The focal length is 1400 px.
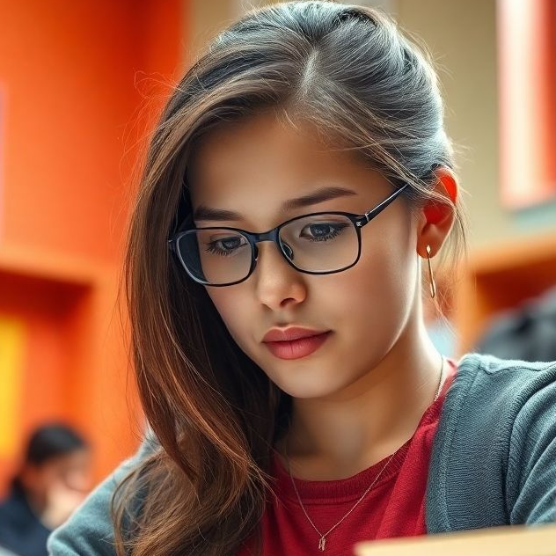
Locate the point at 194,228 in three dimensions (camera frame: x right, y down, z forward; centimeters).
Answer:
(-8, -5, 134)

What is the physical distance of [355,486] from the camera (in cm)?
128

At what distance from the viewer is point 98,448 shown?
500 cm

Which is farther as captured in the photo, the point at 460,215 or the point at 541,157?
the point at 541,157

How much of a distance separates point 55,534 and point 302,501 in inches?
9.4

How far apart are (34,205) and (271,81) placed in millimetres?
4034

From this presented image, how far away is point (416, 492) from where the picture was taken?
124 cm

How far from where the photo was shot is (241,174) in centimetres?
126

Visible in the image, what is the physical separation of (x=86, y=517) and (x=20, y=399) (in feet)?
12.3

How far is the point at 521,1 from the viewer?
4.46 meters

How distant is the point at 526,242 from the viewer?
391 cm

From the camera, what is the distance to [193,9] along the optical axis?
17.8 ft

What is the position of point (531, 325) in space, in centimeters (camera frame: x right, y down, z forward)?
(53, 10, 294)

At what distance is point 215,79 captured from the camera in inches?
52.1

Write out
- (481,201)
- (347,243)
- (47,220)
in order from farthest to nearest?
(47,220) > (481,201) > (347,243)

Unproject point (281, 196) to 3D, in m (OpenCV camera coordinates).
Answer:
(0.00, -0.07, 1.23)

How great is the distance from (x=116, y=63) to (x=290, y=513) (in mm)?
4469

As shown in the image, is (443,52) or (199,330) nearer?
(199,330)

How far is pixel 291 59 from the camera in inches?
52.3

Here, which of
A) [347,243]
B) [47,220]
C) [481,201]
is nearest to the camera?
[347,243]

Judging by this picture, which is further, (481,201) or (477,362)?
(481,201)

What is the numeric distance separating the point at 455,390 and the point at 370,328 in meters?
0.10

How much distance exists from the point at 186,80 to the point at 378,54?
19cm
